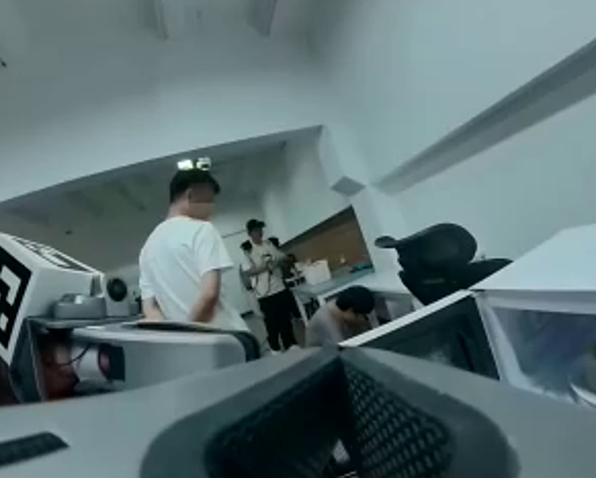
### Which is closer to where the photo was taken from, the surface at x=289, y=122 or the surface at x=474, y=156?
the surface at x=474, y=156

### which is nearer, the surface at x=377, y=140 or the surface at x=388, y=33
the surface at x=388, y=33

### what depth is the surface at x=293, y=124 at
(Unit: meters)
about 2.59 m

